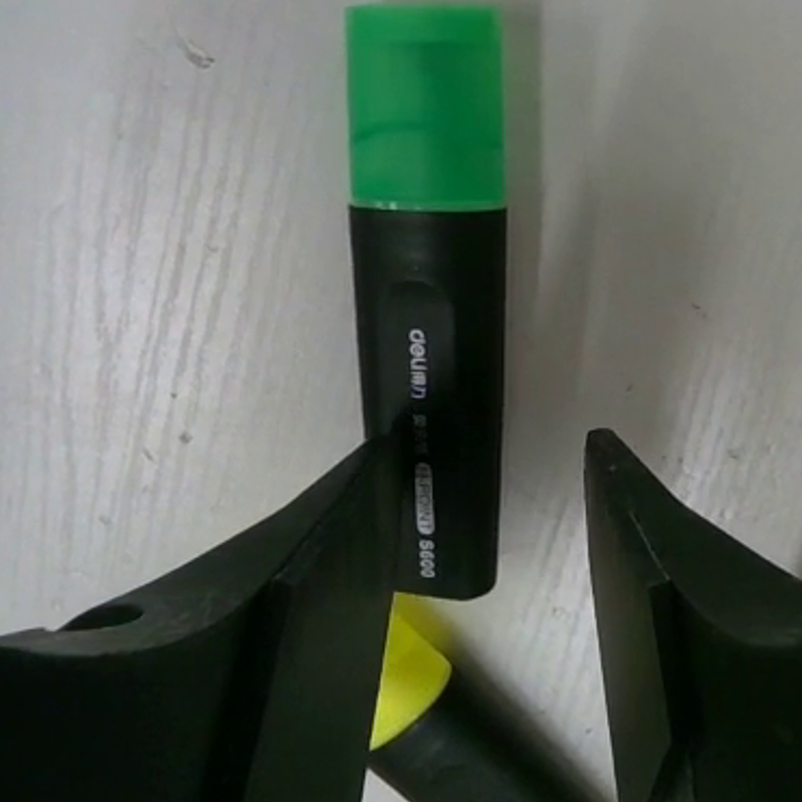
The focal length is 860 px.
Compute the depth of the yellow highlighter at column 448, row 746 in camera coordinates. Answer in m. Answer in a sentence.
The camera is separated from the yellow highlighter at column 448, row 746 by 0.167 metres.
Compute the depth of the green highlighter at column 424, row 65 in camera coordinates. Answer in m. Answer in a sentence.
The camera is separated from the green highlighter at column 424, row 65 by 0.129 metres.
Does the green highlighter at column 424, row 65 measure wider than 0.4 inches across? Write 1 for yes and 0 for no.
1
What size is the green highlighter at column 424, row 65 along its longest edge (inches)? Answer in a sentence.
The physical length of the green highlighter at column 424, row 65 comes to roughly 3.9 inches.
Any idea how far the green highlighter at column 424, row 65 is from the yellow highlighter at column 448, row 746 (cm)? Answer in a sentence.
Measured in 3D, the distance from the green highlighter at column 424, row 65 to the yellow highlighter at column 448, row 746 is 12.7 centimetres.
